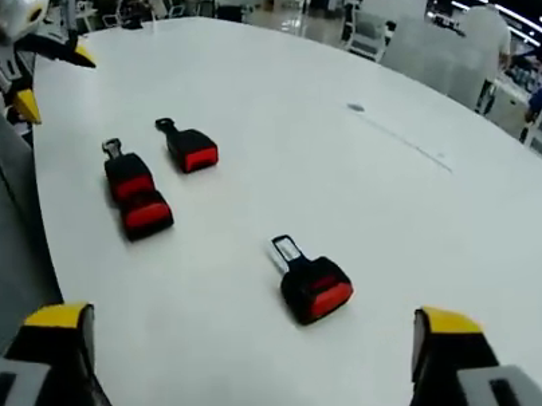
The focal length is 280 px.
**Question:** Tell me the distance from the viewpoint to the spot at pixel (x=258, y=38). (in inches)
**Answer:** The depth is 43.6in.

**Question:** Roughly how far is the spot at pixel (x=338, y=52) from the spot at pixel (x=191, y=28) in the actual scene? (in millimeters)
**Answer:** Around 752mm.

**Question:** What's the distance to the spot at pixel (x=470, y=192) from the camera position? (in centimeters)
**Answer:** Around 41.5cm.

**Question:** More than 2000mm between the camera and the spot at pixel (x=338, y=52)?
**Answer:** nope

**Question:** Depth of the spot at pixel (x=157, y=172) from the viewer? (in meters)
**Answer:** 0.341m or so.

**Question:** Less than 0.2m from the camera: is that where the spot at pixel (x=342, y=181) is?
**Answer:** nope

